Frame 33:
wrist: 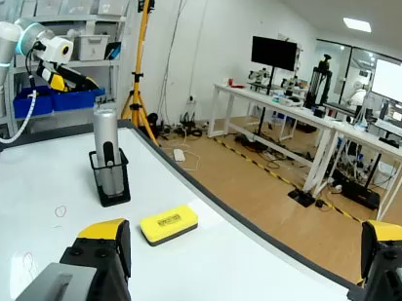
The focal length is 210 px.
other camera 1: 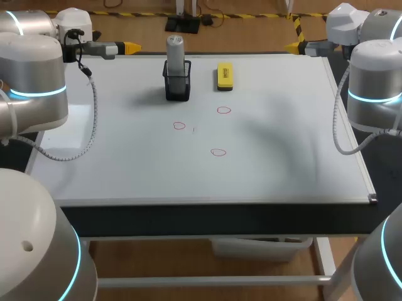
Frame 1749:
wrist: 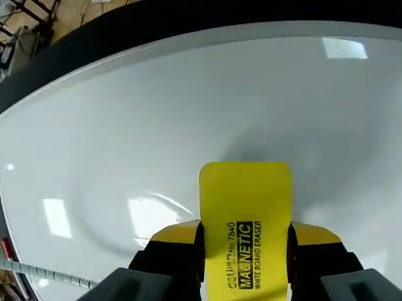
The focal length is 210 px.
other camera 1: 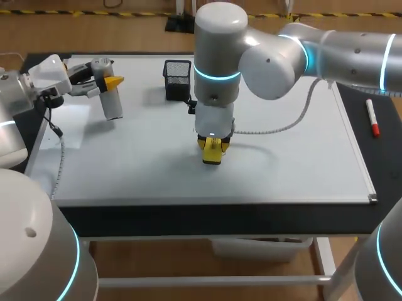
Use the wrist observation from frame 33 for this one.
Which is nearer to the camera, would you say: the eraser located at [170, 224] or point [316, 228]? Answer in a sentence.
The eraser located at [170, 224] is closer.

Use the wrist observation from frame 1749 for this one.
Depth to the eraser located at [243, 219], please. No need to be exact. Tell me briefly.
Somewhere near 0.1 m.

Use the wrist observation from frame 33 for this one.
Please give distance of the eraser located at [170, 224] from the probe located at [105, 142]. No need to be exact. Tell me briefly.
~0.2 m

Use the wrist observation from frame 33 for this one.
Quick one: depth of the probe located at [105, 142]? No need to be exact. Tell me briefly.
Estimated at 0.4 m.

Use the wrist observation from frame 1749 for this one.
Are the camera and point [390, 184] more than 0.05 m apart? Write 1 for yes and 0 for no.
1

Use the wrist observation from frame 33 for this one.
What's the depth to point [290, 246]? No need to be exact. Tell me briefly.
Depth: 1.2 m.

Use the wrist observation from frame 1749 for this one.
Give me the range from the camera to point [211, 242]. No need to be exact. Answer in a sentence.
The camera is 0.1 m from point [211, 242].

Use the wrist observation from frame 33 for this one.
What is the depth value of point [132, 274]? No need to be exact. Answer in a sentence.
Point [132, 274] sits about 0.3 m away.

